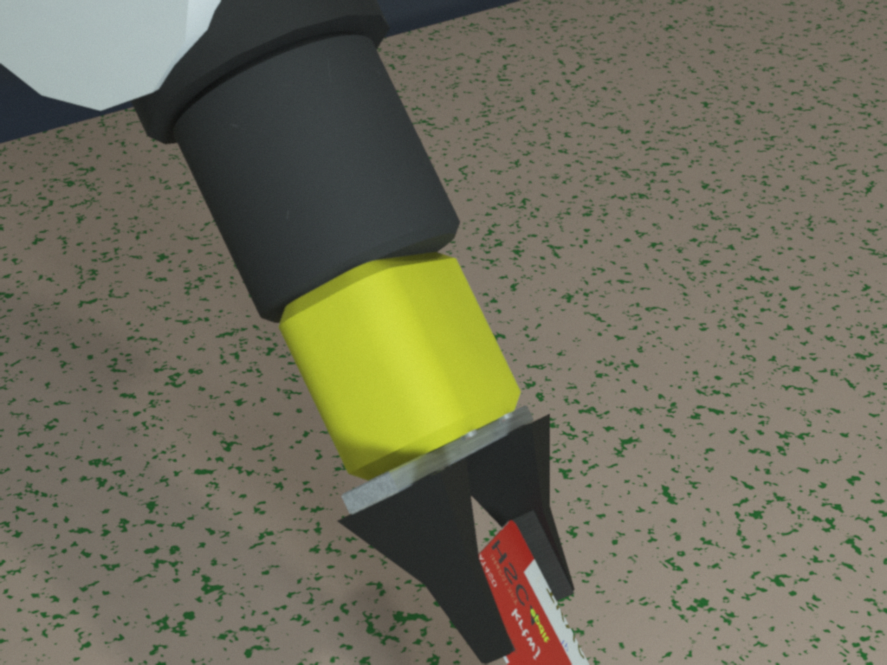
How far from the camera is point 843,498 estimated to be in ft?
2.217

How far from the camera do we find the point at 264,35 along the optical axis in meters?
0.428

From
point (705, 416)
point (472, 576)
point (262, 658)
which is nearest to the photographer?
point (472, 576)

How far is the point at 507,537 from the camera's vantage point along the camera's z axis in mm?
468

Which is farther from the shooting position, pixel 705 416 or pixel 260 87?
pixel 705 416

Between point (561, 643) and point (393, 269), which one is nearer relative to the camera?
point (393, 269)

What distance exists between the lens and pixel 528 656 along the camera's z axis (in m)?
0.442

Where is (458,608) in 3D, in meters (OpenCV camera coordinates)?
(0.004, 0.077, 0.422)

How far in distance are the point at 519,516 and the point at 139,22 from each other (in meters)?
0.192

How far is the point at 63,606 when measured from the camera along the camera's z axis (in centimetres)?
62.0

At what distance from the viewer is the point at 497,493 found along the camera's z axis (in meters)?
0.488

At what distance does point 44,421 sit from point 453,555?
1.209 ft

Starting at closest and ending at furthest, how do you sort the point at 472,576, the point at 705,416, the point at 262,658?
the point at 472,576
the point at 262,658
the point at 705,416

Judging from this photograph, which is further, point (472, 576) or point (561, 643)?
point (561, 643)

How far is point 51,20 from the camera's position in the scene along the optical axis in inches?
17.55

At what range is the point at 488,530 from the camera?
659 millimetres

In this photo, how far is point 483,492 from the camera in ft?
1.608

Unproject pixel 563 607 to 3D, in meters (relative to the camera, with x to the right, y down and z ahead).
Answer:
(0.049, 0.112, 0.618)

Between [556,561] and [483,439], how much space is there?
4.9cm

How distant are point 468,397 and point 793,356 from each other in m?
0.377

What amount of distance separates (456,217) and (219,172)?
0.235 ft

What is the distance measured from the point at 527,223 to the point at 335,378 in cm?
47.6

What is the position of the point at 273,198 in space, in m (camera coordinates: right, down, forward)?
(-0.049, -0.038, 0.433)
